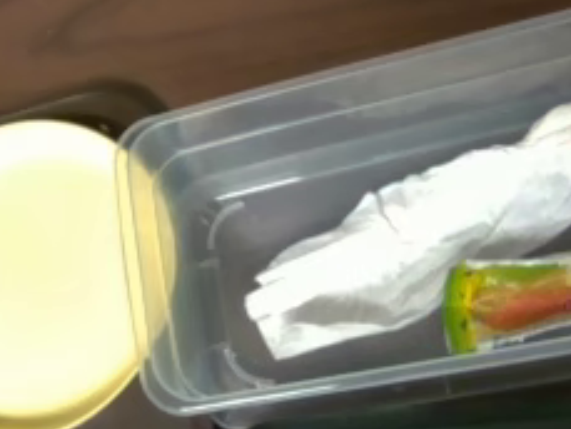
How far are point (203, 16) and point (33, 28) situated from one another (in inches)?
4.42

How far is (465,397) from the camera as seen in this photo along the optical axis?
40.1cm

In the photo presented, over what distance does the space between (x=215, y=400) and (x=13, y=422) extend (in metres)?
0.149

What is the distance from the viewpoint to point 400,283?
0.407 metres

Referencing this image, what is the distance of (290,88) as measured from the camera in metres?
0.383

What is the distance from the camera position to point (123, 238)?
350 millimetres

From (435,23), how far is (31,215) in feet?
0.835

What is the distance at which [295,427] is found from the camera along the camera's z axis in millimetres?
408

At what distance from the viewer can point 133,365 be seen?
426mm

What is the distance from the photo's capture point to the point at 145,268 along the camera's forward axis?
351 millimetres

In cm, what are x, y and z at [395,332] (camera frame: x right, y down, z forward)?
(5.3, 5.9, 41.1)

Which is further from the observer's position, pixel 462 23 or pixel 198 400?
pixel 462 23

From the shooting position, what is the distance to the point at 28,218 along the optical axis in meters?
0.466

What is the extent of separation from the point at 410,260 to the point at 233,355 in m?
0.101

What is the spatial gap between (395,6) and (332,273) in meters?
0.163

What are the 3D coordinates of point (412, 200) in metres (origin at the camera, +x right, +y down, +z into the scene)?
(0.061, -0.007, 0.413)

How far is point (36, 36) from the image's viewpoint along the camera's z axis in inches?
19.77

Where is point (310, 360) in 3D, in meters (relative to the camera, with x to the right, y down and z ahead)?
(0.011, 0.074, 0.413)

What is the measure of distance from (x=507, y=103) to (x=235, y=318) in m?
0.175
